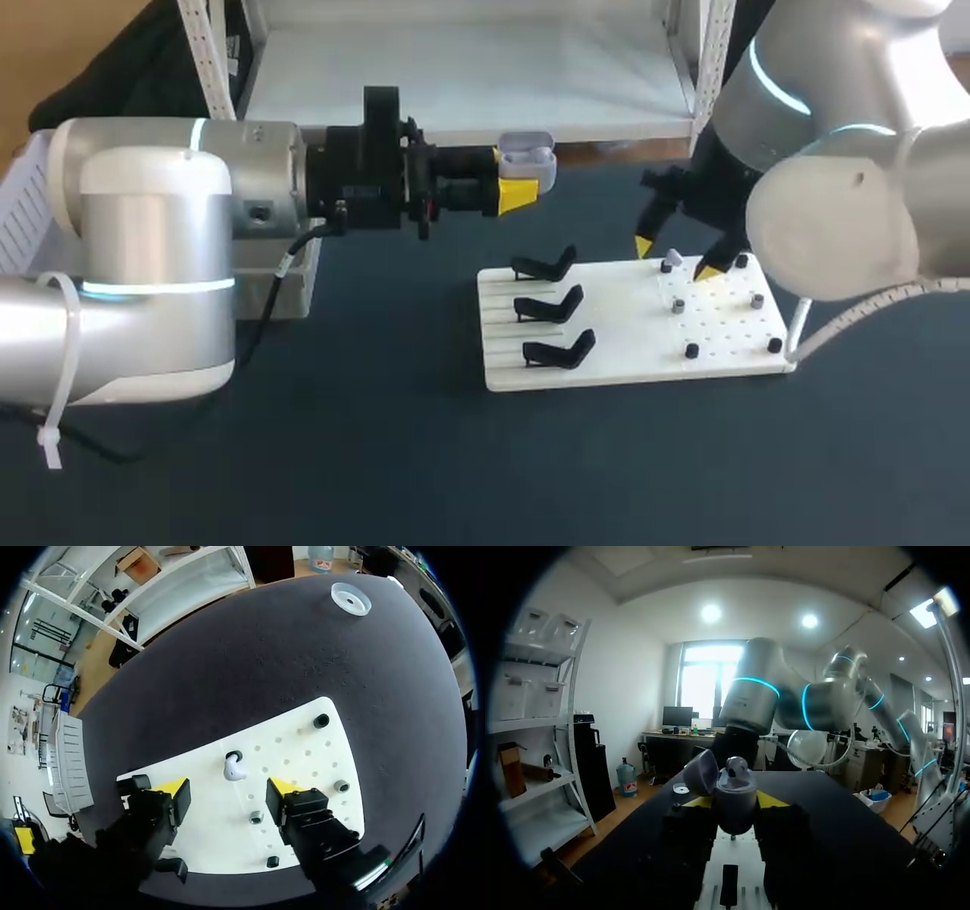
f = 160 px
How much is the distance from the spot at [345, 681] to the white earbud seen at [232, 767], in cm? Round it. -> That's roughly 14 cm.
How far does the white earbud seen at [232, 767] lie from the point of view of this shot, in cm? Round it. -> Approximately 11 cm.
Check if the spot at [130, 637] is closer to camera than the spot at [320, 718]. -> no
